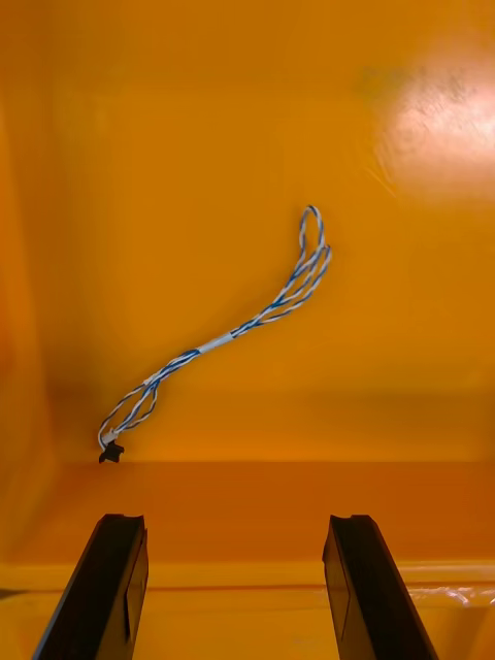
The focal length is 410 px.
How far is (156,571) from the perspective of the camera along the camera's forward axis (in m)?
0.187

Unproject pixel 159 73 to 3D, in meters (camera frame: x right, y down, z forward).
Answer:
(-0.033, -0.108, 0.170)

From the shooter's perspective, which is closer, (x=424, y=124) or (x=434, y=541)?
(x=424, y=124)

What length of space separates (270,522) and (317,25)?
229 mm

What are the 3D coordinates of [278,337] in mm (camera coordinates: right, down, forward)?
(21, 4, 216)

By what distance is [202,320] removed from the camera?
0.211 meters

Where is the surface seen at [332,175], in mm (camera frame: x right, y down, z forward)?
(43, -71, 187)

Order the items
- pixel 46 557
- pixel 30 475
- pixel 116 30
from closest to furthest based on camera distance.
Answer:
pixel 116 30 → pixel 46 557 → pixel 30 475

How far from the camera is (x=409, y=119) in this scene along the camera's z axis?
0.589 feet

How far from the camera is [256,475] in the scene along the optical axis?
237mm

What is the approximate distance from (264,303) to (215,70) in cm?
10.6

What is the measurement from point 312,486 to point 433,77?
21.1cm

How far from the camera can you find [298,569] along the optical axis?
191mm

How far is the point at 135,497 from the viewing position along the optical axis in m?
0.220

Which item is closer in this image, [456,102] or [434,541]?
[456,102]

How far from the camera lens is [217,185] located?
0.614ft

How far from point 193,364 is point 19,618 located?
0.481 ft

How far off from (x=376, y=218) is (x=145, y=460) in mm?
185

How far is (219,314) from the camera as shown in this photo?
0.210 m

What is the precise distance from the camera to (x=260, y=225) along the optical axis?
7.66 inches

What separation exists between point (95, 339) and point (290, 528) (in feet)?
0.458

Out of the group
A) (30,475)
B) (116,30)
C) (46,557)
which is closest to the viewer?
(116,30)

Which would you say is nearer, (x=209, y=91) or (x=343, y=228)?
(x=209, y=91)
